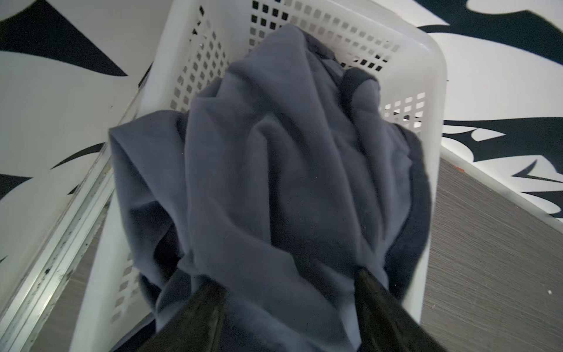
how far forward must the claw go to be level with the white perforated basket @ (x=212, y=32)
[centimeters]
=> About 16.6 centimeters.
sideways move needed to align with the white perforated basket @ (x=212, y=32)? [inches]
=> Left by 2.8 inches.
